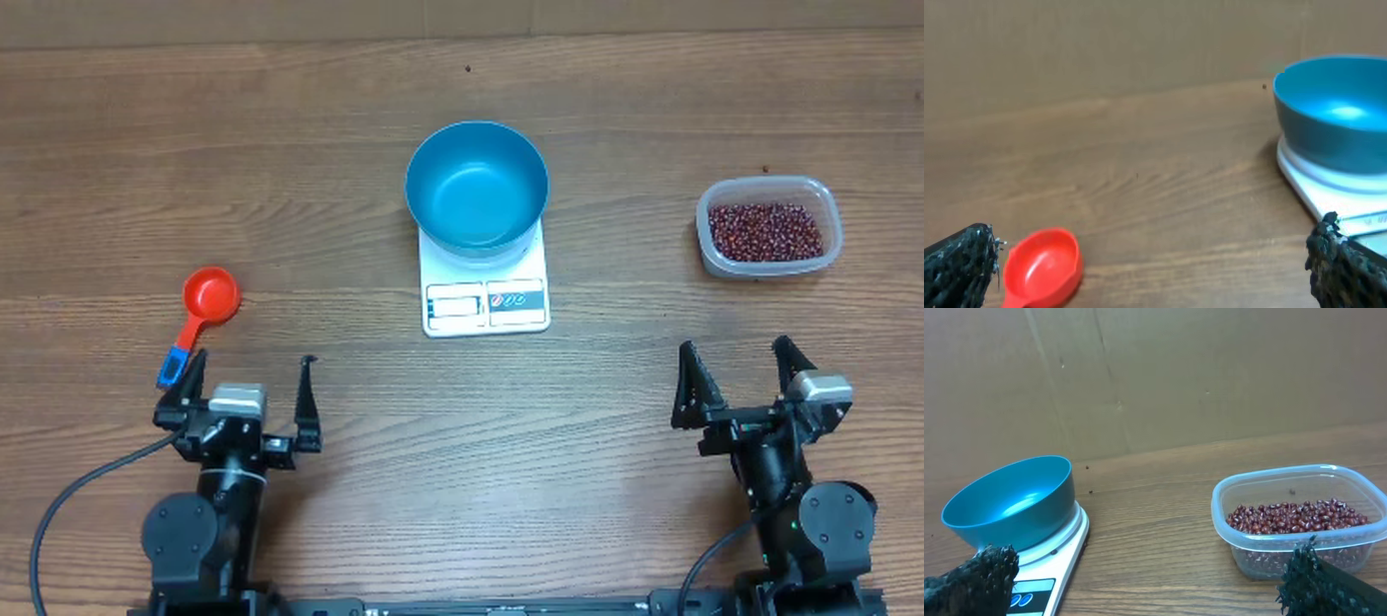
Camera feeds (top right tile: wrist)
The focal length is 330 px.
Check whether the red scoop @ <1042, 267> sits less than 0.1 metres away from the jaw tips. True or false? false
